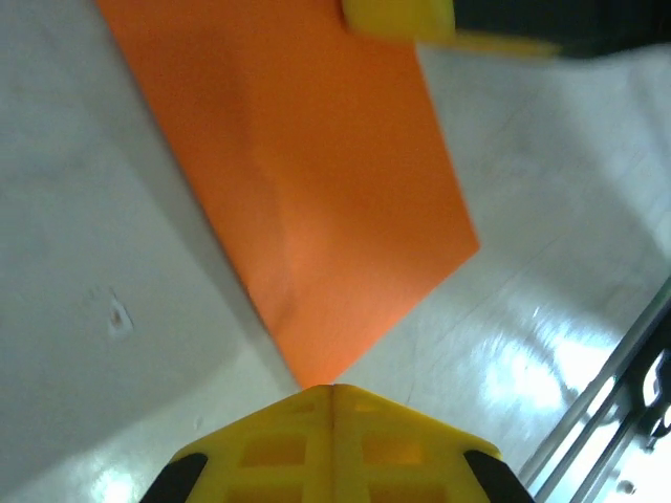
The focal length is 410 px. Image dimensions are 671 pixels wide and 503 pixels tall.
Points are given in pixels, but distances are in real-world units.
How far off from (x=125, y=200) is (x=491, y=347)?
15.6 cm

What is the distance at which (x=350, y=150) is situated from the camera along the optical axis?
0.439ft

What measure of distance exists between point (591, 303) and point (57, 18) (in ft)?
0.86

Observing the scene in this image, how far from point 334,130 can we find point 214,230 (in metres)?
0.05

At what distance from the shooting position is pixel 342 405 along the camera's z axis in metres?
0.08

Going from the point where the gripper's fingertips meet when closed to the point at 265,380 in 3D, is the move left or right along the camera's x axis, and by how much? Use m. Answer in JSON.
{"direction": "left", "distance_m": 0.020}

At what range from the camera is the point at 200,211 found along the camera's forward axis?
109mm

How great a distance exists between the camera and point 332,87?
0.422ft

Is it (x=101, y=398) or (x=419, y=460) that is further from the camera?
(x=101, y=398)

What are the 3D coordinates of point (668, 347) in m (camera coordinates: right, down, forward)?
(0.233, 0.065, 0.280)

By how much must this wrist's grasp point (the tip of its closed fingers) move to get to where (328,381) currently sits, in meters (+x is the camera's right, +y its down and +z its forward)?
(-0.001, 0.007, 0.042)

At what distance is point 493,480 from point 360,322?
85mm

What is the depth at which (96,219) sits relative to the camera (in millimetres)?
96

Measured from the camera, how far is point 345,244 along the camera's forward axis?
0.442 feet

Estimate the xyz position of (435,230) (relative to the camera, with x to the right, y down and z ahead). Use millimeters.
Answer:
(41, -9, 158)

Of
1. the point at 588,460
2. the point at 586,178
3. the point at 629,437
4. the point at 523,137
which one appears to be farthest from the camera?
the point at 629,437

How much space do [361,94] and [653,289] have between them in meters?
0.26

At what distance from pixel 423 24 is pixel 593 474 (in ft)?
0.89

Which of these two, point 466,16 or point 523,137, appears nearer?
point 466,16

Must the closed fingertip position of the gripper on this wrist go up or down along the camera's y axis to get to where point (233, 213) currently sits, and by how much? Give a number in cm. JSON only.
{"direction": "up", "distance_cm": 4.6}

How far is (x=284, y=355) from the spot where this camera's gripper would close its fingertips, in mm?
36

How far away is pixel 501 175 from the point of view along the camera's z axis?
0.18 meters

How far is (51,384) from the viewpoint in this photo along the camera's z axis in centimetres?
9.3

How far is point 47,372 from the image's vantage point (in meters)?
0.09

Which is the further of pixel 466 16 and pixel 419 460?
pixel 466 16

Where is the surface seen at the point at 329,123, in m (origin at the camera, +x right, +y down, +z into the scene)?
(0.000, -0.041, 0.129)

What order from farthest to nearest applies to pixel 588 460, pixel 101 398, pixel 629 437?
1. pixel 629 437
2. pixel 588 460
3. pixel 101 398
